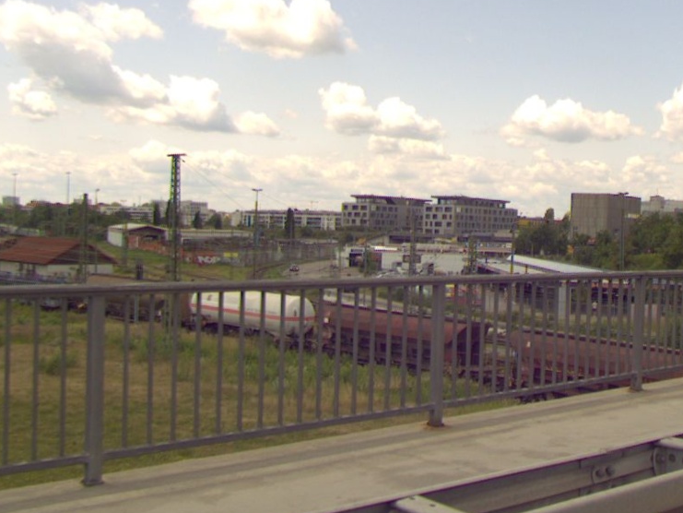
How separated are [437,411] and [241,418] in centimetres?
1010

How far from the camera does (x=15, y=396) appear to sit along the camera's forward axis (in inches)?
2003

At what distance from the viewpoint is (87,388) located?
52929 mm

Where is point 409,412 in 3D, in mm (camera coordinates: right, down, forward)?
(3607, 7751, 47200)

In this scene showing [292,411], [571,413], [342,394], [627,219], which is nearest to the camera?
[571,413]

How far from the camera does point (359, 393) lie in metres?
51.4

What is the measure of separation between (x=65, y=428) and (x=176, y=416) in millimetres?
5152

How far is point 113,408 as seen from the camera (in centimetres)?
4808

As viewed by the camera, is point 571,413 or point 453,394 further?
point 453,394

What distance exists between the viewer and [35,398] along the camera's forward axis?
166ft

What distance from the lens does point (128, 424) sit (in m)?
44.0

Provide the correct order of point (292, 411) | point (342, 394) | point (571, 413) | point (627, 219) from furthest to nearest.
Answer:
point (627, 219), point (342, 394), point (292, 411), point (571, 413)

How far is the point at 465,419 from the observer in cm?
4566

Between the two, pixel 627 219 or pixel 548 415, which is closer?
pixel 548 415

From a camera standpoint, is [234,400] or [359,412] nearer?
[359,412]

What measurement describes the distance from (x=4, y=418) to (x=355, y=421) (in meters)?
16.7

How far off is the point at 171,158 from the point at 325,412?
27.1m

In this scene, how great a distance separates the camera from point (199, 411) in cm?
4755

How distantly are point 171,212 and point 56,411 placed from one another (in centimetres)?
2239

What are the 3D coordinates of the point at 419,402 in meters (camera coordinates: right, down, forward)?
(4.35, 7.59, 49.51)

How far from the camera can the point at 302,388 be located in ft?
170

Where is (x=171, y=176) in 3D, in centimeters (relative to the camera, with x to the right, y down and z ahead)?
(-1202, -555, 6727)

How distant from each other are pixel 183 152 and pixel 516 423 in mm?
32966
